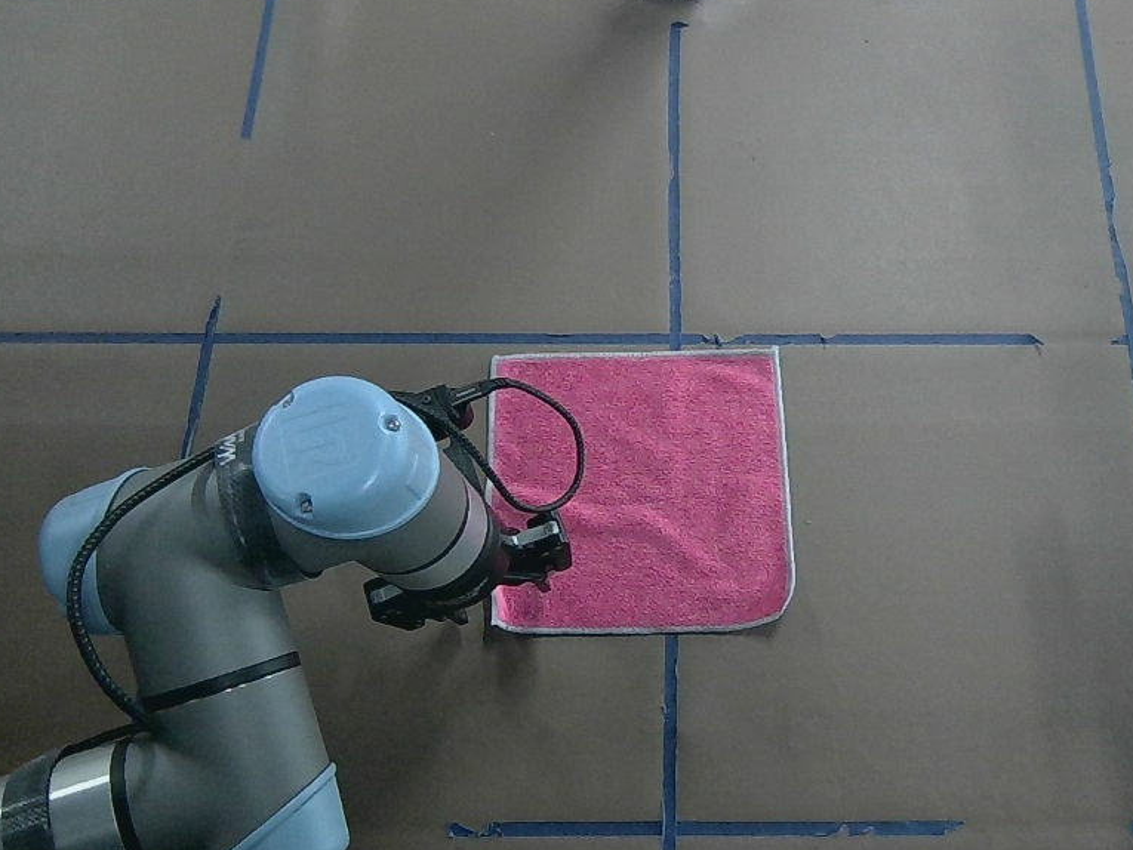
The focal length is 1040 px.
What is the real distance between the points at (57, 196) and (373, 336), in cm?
33.1
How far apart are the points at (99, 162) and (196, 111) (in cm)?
9.7
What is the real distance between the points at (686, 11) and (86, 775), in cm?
84.3
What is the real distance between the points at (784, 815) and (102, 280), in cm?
73.4
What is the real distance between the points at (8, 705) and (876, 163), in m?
0.850
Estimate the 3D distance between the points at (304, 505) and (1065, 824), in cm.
58.6
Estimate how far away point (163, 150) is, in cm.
96.6
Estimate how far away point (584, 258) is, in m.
0.927
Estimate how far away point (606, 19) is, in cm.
102.1
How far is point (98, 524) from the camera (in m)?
0.497
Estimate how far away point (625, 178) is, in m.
0.957
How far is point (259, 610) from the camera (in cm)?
51.6
